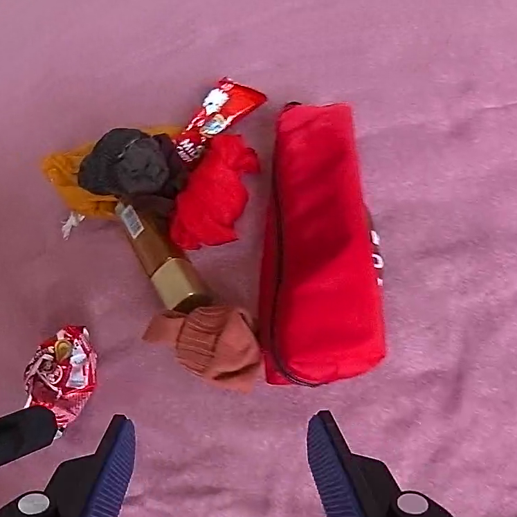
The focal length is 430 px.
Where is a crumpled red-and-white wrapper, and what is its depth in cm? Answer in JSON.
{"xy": [64, 367], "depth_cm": 31.3}
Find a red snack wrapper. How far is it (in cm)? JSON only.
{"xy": [219, 118], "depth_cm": 34.5}
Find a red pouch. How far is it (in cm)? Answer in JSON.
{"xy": [320, 254], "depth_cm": 22.5}
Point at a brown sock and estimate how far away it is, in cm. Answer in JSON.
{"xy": [212, 347], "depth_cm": 26.0}
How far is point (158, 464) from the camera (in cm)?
29.3
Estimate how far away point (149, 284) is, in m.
0.352
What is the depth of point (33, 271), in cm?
43.6
